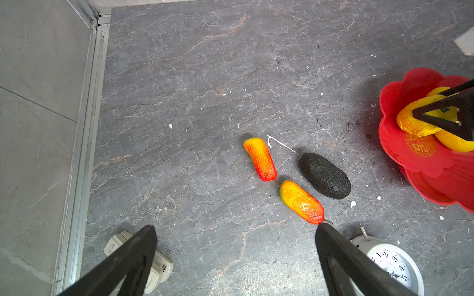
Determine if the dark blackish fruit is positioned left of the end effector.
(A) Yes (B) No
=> B
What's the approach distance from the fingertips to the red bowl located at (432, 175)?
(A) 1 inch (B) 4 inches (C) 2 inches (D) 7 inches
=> D
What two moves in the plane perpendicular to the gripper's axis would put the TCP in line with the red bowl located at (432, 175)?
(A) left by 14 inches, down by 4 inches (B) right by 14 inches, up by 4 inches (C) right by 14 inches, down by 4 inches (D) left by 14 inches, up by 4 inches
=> C
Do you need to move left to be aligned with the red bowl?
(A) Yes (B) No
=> B
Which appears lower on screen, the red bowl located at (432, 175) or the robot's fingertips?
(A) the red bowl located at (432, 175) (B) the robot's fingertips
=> B
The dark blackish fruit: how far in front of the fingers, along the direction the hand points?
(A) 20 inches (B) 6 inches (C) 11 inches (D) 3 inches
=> B
